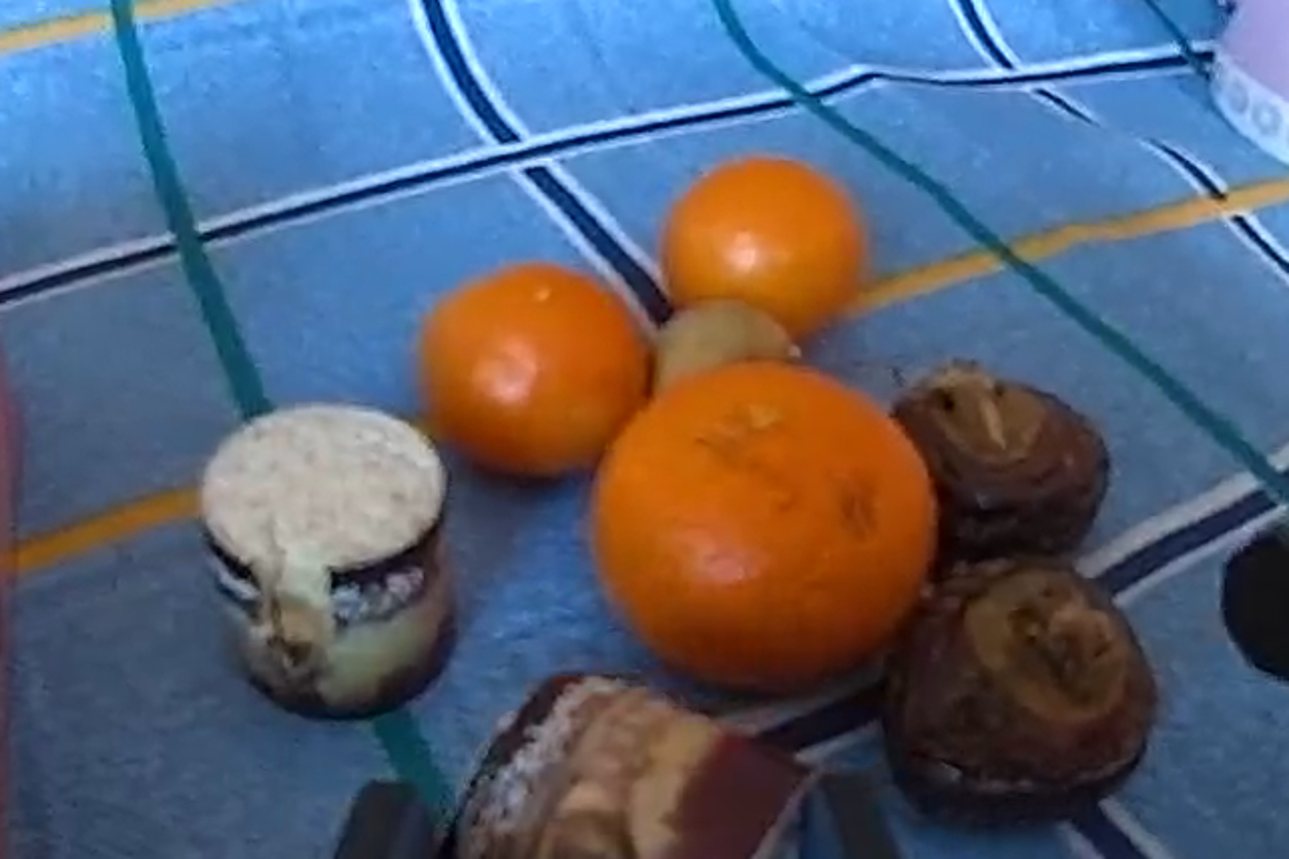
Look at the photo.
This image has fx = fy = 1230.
If the small jar at <320, 504> and the brown round fruit at <1022, 695> were packed into a tray keeping their left-to-right order from the photo, which end would the brown round fruit at <1022, 695> go in, right or left? Answer: Right
If the brown round fruit at <1022, 695> is tapped gently on its right side as the camera sees it, so it shifts a bit, are the small jar at <320, 504> and the brown round fruit at <1022, 695> closer together or further apart afterwards? Answer: Closer together
